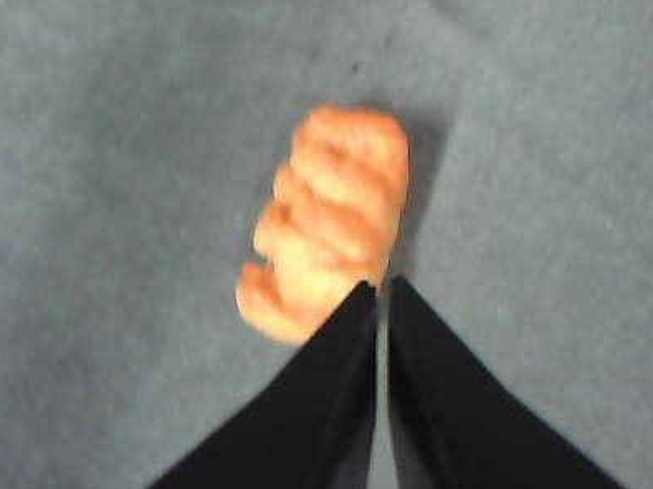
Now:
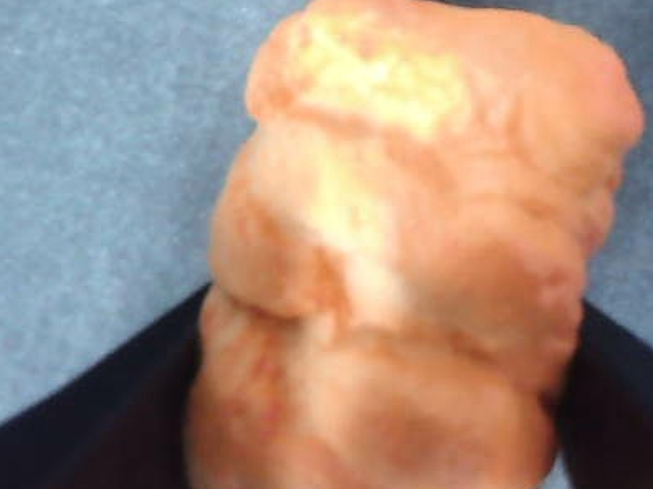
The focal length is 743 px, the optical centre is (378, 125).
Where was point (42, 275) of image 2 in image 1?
[217, 221]
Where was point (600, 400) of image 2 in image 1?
on the gripper
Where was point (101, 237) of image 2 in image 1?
[240, 207]
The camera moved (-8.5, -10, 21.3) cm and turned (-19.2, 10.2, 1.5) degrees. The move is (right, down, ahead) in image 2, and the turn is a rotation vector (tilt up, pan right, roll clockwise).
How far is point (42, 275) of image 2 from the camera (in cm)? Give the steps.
Same point in image 1: (217, 221)
Lens distortion: small
With the camera's turn undone = (217, 221) rotated by (19.2, -10.2, -1.5) degrees = (67, -27)
Parallax in y = -27 − 275 = -302 px
Pixels from centre = -27 − 125 = -152 px
Depth = (focal length × move down − pixels from centre × move ahead) ÷ parallax = (743 × (-10) − (-152) × 21.3) ÷ (-302) = (-7430 − (-3237.6)) ÷ (-302) = -4192.4 ÷ (-302) = 13.9 cm
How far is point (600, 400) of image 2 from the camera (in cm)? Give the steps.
Same point in image 1: it moves with the camera, so can't triangulate
Depth ≈ 9.2 cm
